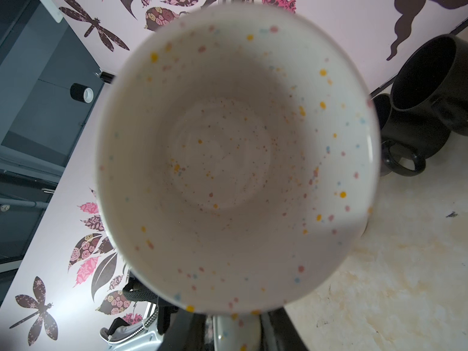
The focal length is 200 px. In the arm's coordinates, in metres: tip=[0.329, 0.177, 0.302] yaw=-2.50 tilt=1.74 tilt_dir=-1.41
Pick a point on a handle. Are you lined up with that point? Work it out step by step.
Handle: pixel (238, 341)
Where the gripper would land if it went straight down: right of the image
Gap right in the image ~ -0.006 m
Gap up in the image ~ -0.020 m
Image right, in the arm's axes = (cos(yaw), sin(yaw)) = (cos(-2.50), sin(-2.50)) = (-0.801, -0.598)
Image up, in the arm's axes = (-sin(yaw), cos(yaw)) = (0.598, -0.801)
Move = gap right * image right + gap up * image up = -0.006 * (-0.801, -0.598) + (-0.020) * (0.598, -0.801) = (-0.007, 0.020) m
Goal = tip + move = (0.329, 0.177) + (-0.007, 0.020) = (0.322, 0.197) m
Distance to move = sqrt((-0.007)**2 + 0.020**2) = 0.021 m
Lined up (within 0.02 m)? 0.021 >= 0.02, so no
